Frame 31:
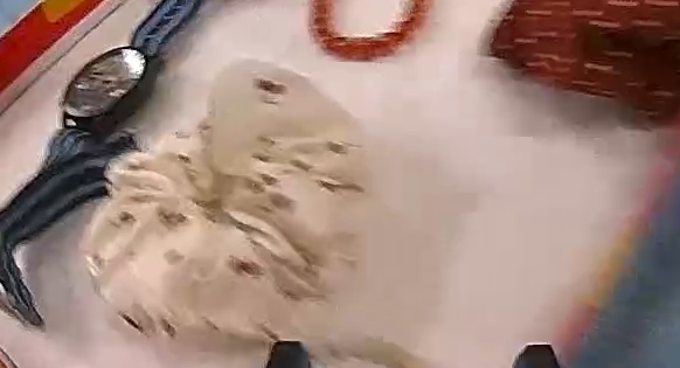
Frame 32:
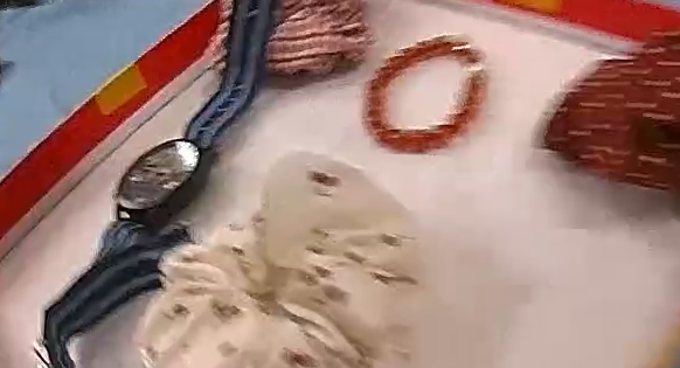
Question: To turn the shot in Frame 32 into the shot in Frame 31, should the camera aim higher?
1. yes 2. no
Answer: 2

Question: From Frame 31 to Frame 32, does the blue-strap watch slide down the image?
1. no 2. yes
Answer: 2

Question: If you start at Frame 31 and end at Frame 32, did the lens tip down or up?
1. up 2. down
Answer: 1

